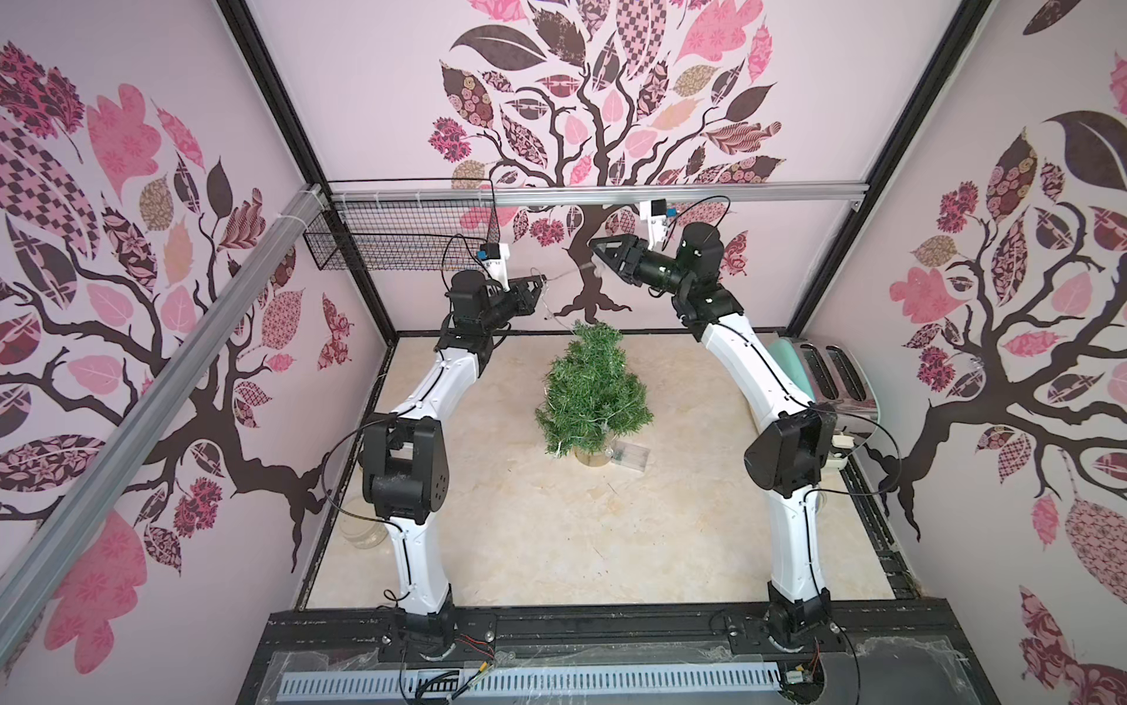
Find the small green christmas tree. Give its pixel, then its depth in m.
(589, 399), 0.748 m
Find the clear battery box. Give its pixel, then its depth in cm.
(630, 455), 98.2 cm
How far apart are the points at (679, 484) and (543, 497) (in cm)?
29.9
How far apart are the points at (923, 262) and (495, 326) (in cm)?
83.7
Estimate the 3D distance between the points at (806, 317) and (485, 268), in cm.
93.7
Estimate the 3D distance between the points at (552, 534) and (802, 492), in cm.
48.5
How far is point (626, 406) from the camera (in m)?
0.776
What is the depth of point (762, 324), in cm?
127.6
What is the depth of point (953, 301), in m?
0.763
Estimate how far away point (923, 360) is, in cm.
82.8
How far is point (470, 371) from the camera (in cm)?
68.2
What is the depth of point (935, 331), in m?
0.801
